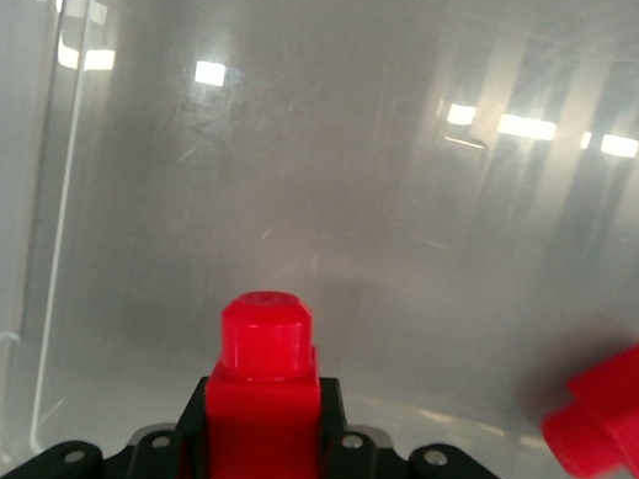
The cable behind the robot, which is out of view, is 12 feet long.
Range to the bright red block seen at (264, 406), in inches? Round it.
5
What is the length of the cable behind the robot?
The cable behind the robot is 12 feet long.
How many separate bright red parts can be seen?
Two
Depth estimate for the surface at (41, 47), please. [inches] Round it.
7
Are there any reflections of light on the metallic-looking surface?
Yes, several bright white reflections show on the shiny grey surface.
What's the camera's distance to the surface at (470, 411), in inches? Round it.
8
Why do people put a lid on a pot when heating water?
A lid keeps the heat in, so the water boils sooner.
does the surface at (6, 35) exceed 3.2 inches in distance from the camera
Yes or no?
yes
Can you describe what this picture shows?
A close view of a shiny, scratched grey surface, with a red piece on a black bolted mount at the bottom and another red piece at the right edge.
